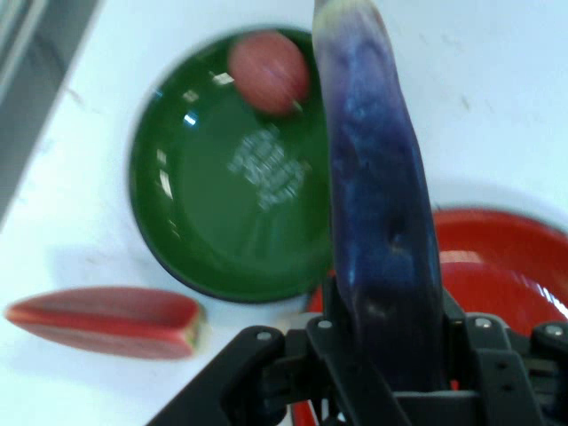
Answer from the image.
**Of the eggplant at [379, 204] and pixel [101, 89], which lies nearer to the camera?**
The eggplant at [379, 204]

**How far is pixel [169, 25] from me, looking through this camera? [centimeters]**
50.8 cm

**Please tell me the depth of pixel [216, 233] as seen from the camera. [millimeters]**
451 mm

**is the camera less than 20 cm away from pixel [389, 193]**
Yes

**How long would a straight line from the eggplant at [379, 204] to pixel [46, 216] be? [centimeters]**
42.0 cm

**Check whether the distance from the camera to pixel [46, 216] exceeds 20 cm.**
Yes

